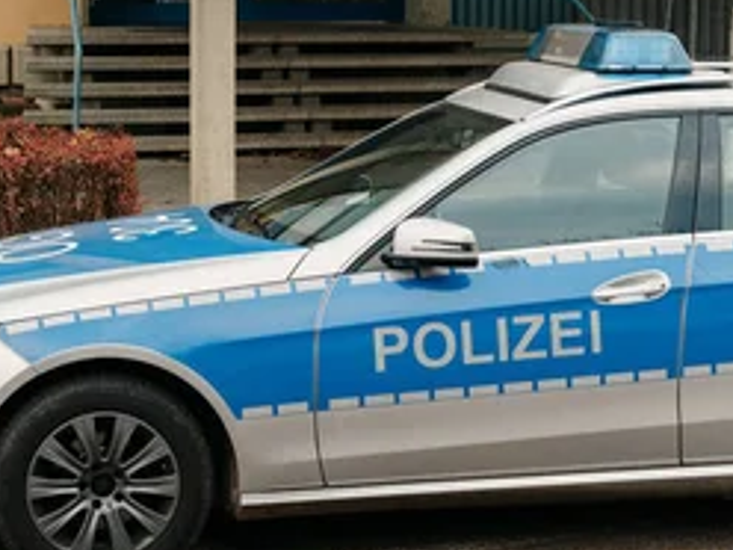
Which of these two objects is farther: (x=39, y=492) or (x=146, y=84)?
(x=146, y=84)

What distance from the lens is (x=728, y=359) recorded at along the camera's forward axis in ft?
25.4

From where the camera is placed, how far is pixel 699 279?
773cm

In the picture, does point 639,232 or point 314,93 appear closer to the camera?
point 639,232

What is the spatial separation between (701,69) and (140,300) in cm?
224

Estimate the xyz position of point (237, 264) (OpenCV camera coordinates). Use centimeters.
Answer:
(-40, -3, 758)

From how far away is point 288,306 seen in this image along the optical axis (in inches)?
295

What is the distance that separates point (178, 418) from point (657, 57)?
2.10 metres

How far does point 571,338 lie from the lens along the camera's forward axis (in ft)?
25.0

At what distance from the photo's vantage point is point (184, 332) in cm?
740

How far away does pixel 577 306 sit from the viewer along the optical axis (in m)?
7.64

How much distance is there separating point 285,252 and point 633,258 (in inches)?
43.4

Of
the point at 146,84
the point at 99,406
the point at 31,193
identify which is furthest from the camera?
the point at 146,84

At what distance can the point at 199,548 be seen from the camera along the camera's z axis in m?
8.03

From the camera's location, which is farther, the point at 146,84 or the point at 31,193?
the point at 146,84

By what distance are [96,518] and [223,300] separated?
2.46ft

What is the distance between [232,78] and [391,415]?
5.11 m

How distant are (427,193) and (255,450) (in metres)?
0.98

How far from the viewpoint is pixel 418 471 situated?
24.9 ft

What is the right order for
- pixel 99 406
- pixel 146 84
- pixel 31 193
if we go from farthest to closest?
1. pixel 146 84
2. pixel 31 193
3. pixel 99 406

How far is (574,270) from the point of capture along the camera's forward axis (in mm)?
7669

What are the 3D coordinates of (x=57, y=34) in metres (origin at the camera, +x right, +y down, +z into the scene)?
(-2.13, -1.67, 16.96)

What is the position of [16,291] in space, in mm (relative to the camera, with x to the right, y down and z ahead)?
(-1060, 47, 7502)
